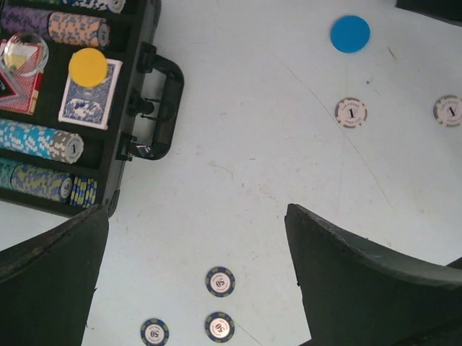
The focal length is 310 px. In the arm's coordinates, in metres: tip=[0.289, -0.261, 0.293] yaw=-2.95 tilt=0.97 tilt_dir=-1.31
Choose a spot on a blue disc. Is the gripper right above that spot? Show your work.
Blue disc: pixel (351, 28)
Where the gripper would land: (221, 204)
Gap right in the image ≈ 0.181 m
Gap up in the image ≈ 0.236 m
Image right, in the arm's axes = (cos(yaw), sin(yaw)) = (cos(-2.95), sin(-2.95)) = (-0.982, -0.190)
Image up, in the arm's axes = (-sin(yaw), cos(yaw)) = (0.190, -0.982)
Move = gap right × image right + gap up × image up = 0.181 × (-0.982, -0.190) + 0.236 × (0.190, -0.982) = (-0.133, -0.266) m
Target = tip + move = (0.289, -0.261) + (-0.133, -0.266) = (0.156, -0.527) m
Length of the move = √((-0.133)² + (-0.266)²) = 0.297 m
Lined up (within 0.02 m)? 0.297 ≥ 0.02, so no
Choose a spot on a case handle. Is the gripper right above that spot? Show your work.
Case handle: pixel (154, 151)
Where the gripper would land: (221, 204)
Gap right in the image ≈ -0.088 m
Gap up in the image ≈ 0.071 m
Image right, in the arm's axes = (cos(yaw), sin(yaw)) = (cos(-2.95), sin(-2.95)) = (-0.982, -0.190)
Image up, in the arm's axes = (-sin(yaw), cos(yaw)) = (0.190, -0.982)
Move = gap right × image right + gap up × image up = -0.088 × (-0.982, -0.190) + 0.071 × (0.190, -0.982) = (0.100, -0.053) m
Target = tip + move = (0.289, -0.261) + (0.100, -0.053) = (0.389, -0.314) m
Length of the move = √(0.100² + (-0.053)²) = 0.113 m
Lined up (within 0.02 m)? 0.113 ≥ 0.02, so no
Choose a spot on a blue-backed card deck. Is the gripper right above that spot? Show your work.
Blue-backed card deck: pixel (86, 101)
Where the gripper would land: (221, 204)
Gap right in the image ≈ -0.168 m
Gap up in the image ≈ 0.133 m
Image right, in the arm's axes = (cos(yaw), sin(yaw)) = (cos(-2.95), sin(-2.95)) = (-0.982, -0.190)
Image up, in the arm's axes = (-sin(yaw), cos(yaw)) = (0.190, -0.982)
Move = gap right × image right + gap up × image up = -0.168 × (-0.982, -0.190) + 0.133 × (0.190, -0.982) = (0.190, -0.099) m
Target = tip + move = (0.289, -0.261) + (0.190, -0.099) = (0.479, -0.360) m
Length of the move = √(0.190² + (-0.099)²) = 0.214 m
Lined up (within 0.02 m)? 0.214 ≥ 0.02, so no
